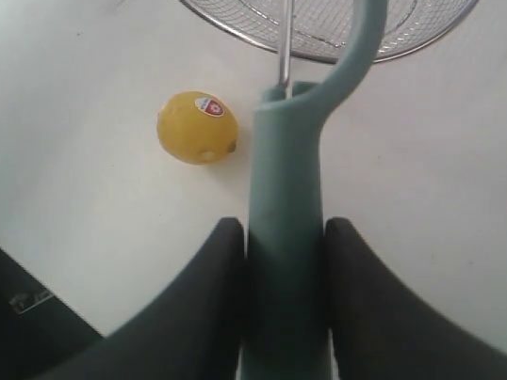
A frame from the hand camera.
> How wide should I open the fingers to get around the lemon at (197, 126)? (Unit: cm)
6.1cm
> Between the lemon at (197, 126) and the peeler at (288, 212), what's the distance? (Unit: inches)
9.3in
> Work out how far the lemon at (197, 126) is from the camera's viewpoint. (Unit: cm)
33.6cm
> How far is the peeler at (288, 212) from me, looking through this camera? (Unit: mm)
109mm
